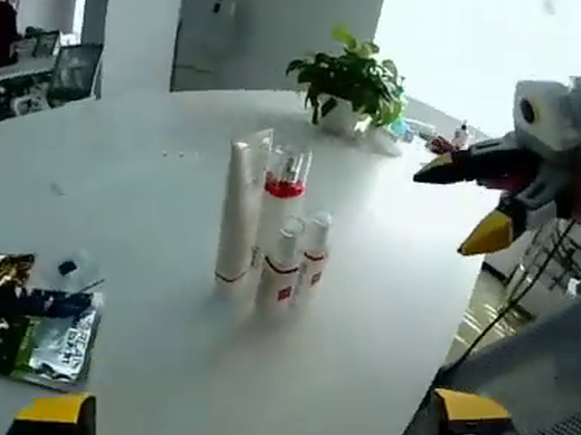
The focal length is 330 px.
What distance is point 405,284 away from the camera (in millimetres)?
459

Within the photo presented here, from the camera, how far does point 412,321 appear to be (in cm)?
39.4

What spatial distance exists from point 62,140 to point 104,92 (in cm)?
224.1

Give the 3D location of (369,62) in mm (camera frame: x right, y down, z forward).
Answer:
(264, -509, 966)

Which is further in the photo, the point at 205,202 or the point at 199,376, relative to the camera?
the point at 205,202

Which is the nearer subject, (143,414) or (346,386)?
(143,414)

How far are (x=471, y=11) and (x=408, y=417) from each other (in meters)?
2.58

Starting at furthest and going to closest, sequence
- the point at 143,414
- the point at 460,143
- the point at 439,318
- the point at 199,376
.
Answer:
the point at 460,143 > the point at 439,318 > the point at 199,376 > the point at 143,414

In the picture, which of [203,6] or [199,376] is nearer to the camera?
[199,376]

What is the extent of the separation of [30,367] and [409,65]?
2.67 meters

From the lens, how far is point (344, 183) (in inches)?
28.19

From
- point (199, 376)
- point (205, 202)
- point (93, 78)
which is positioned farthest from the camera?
point (93, 78)

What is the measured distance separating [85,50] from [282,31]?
1734 millimetres

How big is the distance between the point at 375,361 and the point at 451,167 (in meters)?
0.22

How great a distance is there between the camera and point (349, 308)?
387 millimetres

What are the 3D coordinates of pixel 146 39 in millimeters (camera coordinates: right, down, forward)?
(-1232, -1630, 2403)

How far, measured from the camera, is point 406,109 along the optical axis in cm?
229.4

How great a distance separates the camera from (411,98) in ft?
7.37

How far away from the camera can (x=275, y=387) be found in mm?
272

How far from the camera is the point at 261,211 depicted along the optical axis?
340 mm

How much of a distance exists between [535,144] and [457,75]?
7.456ft

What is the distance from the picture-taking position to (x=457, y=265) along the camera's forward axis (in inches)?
21.53

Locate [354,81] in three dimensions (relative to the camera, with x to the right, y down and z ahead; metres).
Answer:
(0.205, -0.432, 0.958)
